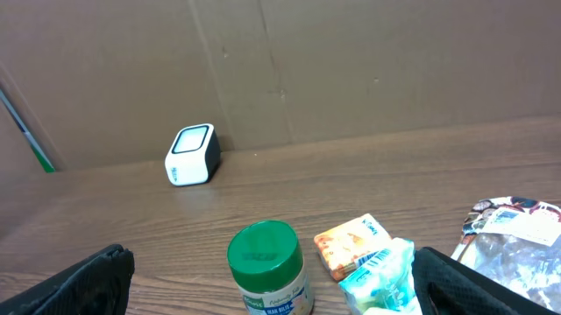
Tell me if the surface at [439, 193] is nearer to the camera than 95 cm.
Yes
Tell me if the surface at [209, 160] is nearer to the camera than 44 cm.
No
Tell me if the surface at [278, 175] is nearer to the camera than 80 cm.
Yes
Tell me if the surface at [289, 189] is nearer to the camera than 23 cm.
No
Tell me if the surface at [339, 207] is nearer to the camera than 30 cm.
No
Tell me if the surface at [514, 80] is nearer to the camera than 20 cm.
No
